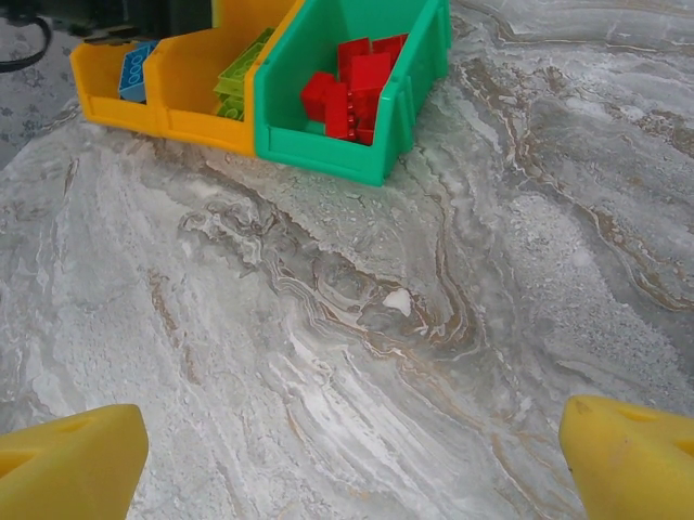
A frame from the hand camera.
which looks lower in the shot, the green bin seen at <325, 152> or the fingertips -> The fingertips are lower in the shot.
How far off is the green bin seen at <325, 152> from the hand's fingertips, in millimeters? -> The green bin seen at <325, 152> is located 262 mm from the end effector's fingertips.
